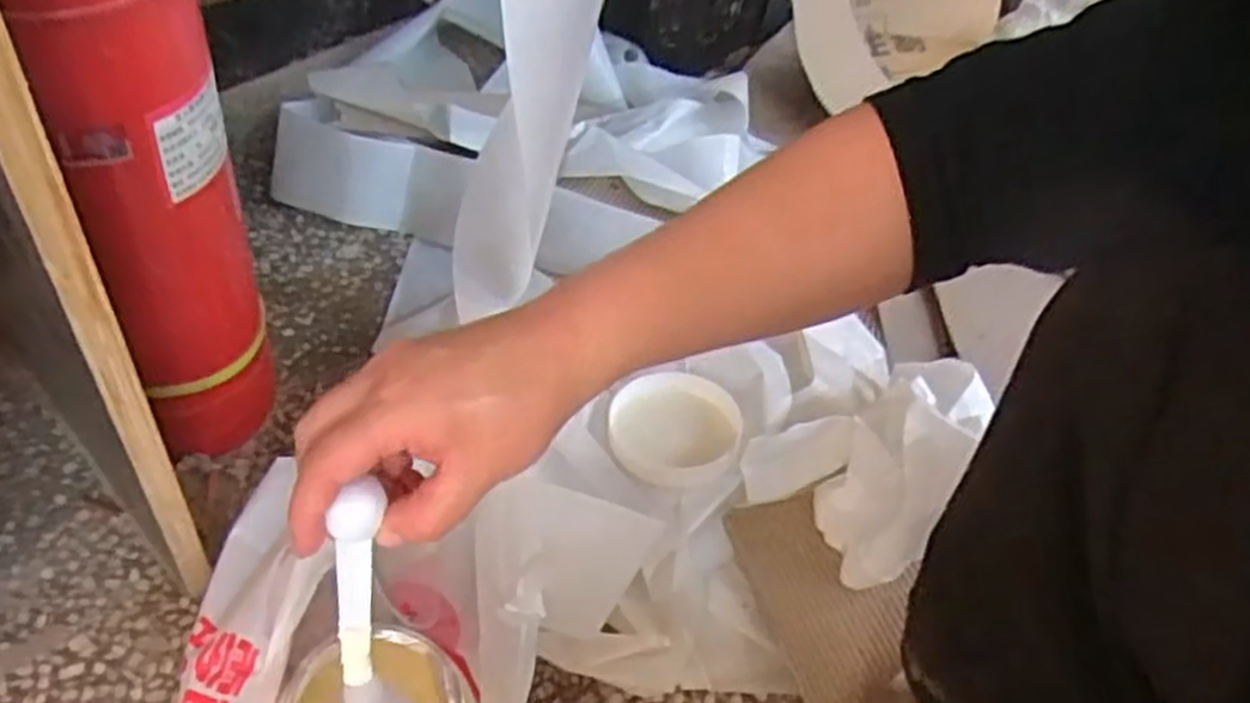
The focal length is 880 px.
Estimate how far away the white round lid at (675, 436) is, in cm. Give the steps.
Edges: (607, 430), (743, 430)
Physical size ≈ 9.9 cm
Size in the image = 743 - 607 = 136 px
Depth = focal length · physical size / size in the image = 880 · 9.9 / 136 = 64.1 cm
